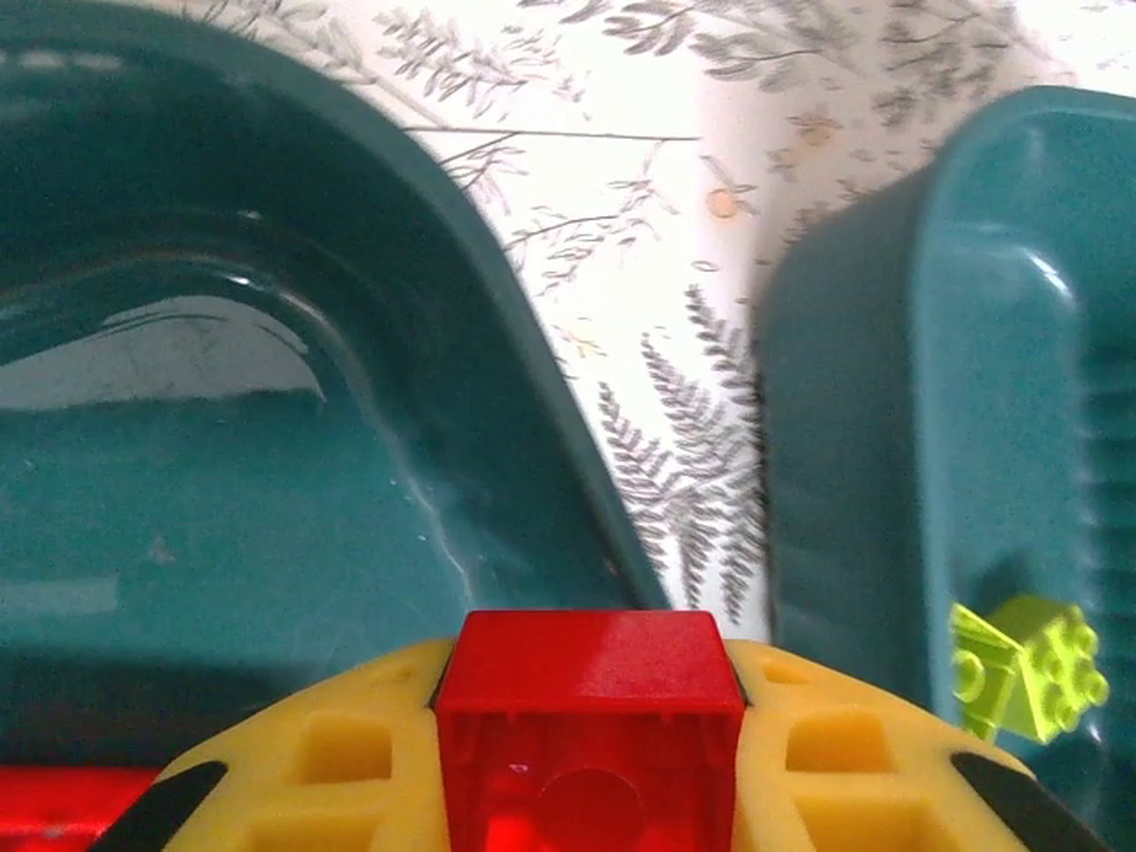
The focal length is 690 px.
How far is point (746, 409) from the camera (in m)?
0.192
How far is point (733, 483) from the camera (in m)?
0.190
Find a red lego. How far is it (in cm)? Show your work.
Position in the image: (590, 684)
Edge pixels: (439, 731), (739, 731)
Apparent span = 739 - 439 = 300 px
Physical span ≈ 2.9 cm
Depth = focal length · physical span / apparent span = 690 · 2.9 / 300 = 6.7 cm
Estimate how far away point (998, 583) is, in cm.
22.7
